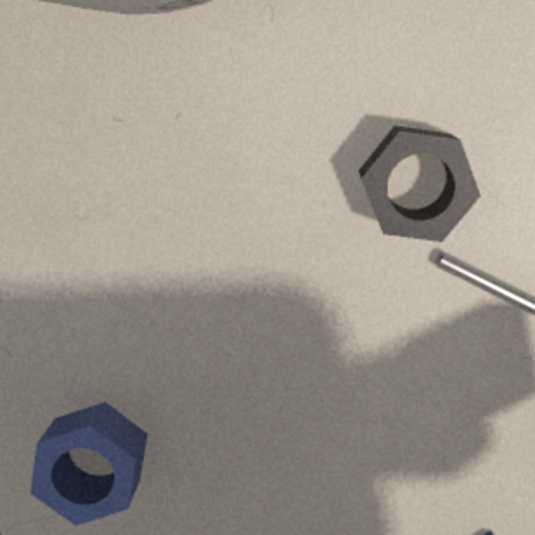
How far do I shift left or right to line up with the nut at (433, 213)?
Just about 15 millimetres to the right.
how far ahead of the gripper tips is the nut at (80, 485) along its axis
About 29 millimetres, forward only.
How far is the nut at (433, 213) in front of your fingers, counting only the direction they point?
50 millimetres in the pointing direction.
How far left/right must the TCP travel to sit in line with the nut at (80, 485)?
Best guess: 56 millimetres to the left.
